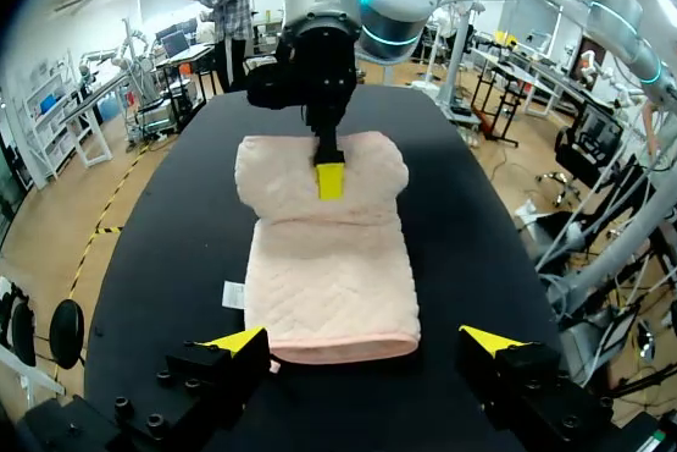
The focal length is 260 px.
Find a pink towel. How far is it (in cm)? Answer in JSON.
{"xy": [331, 293], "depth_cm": 24.3}
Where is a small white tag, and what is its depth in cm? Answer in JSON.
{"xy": [233, 290], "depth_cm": 26.0}
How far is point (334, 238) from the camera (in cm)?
28.7
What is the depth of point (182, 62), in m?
1.310
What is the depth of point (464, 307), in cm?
28.6
